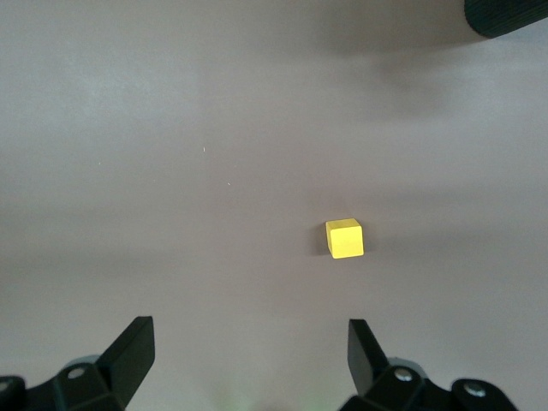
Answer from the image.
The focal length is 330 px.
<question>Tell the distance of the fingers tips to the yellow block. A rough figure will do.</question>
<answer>37cm</answer>
